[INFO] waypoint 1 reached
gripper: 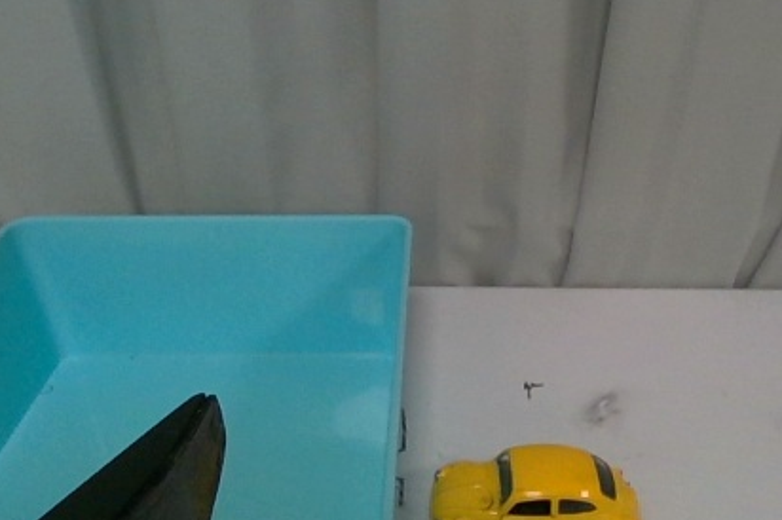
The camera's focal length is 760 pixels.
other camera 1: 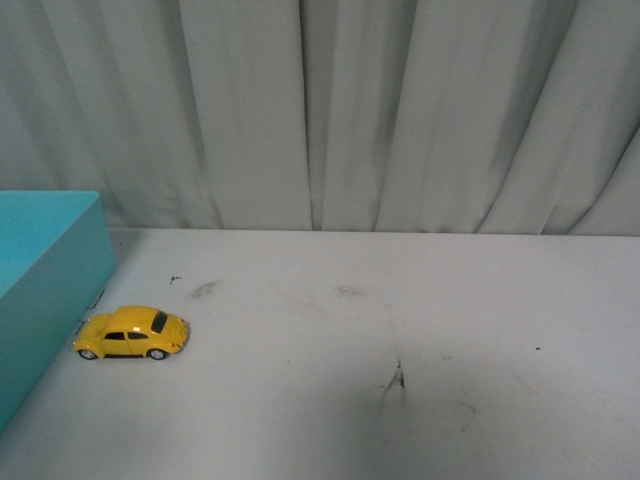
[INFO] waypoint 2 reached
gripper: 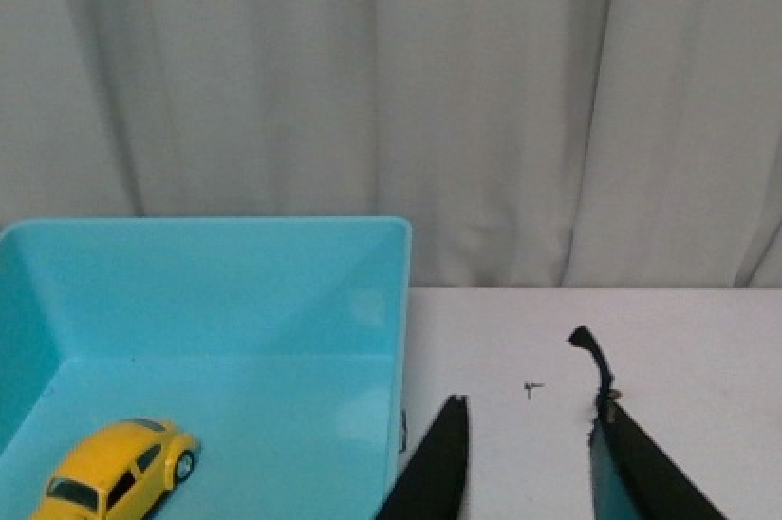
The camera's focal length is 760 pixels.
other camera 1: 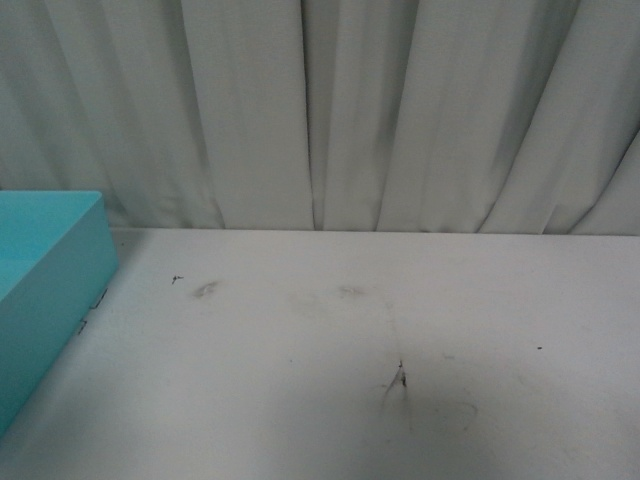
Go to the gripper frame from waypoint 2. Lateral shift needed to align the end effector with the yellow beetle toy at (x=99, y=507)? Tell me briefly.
Something like 17.2 cm left.

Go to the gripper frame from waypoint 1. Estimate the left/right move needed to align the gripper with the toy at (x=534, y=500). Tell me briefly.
Probably 3.3 cm right.

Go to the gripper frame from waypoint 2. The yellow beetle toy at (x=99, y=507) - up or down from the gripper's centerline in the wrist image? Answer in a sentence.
Head down to aim at the yellow beetle toy at (x=99, y=507).

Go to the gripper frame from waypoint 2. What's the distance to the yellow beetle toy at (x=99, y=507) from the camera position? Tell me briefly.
35.4 cm.

